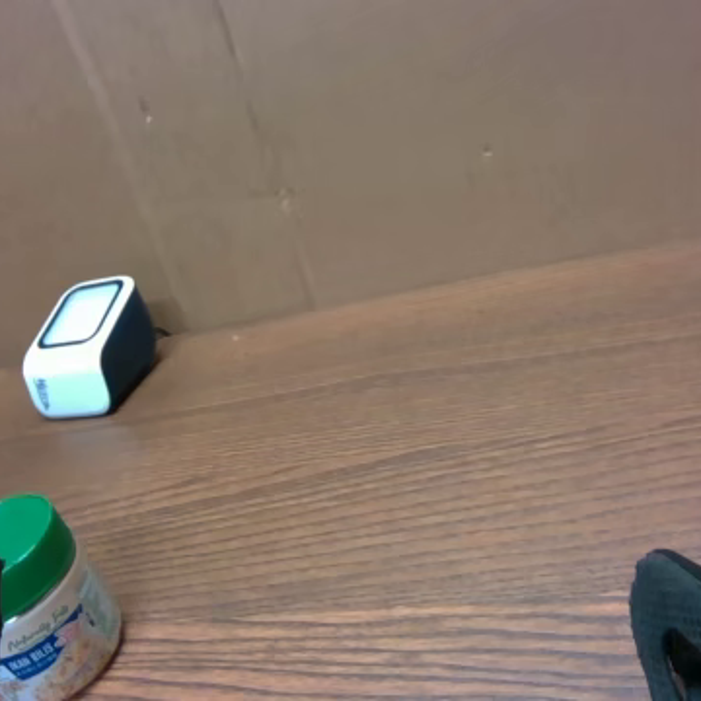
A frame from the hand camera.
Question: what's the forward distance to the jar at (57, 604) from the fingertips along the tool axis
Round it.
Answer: 6 inches

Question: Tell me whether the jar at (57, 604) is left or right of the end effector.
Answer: left

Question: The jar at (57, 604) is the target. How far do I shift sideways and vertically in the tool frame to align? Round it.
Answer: 5 inches to the left / 6 inches down

